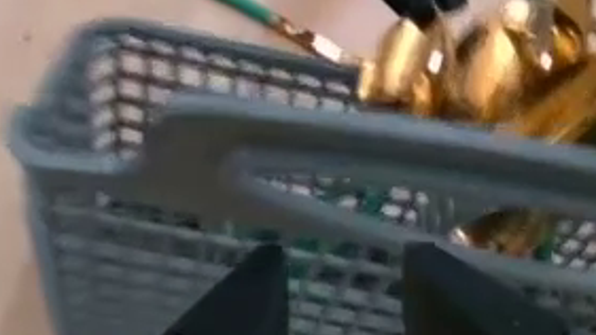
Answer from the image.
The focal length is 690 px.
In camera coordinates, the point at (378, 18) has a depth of fifty centimetres.
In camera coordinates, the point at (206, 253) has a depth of twenty-one centimetres.
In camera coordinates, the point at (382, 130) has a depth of fifteen centimetres.
